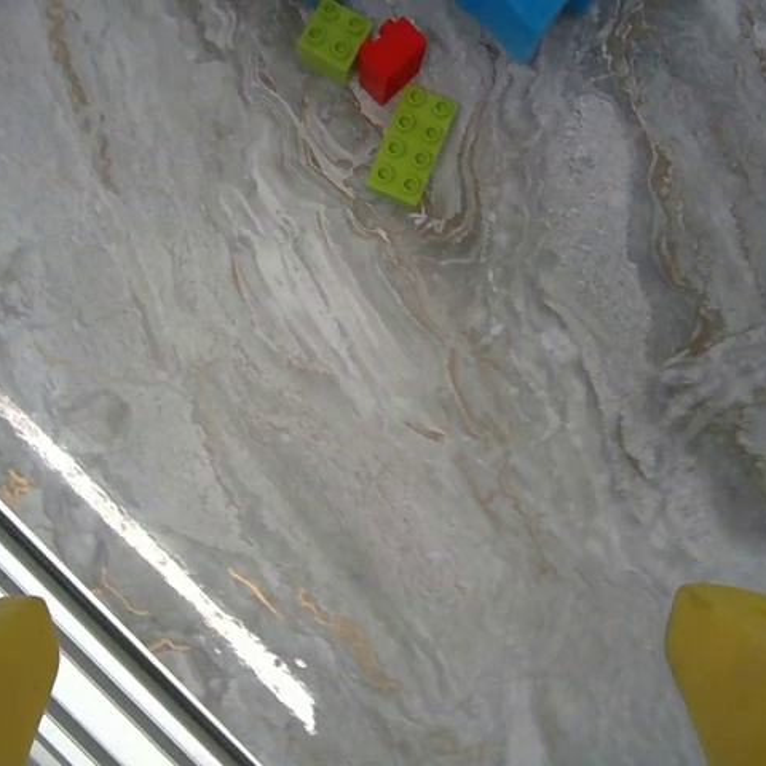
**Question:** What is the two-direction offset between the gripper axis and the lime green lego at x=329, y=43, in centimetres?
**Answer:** left by 1.4cm and up by 9.6cm

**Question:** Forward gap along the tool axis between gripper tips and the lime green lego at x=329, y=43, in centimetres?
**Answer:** 31.7cm

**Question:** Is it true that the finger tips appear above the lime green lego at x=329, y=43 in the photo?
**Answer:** no

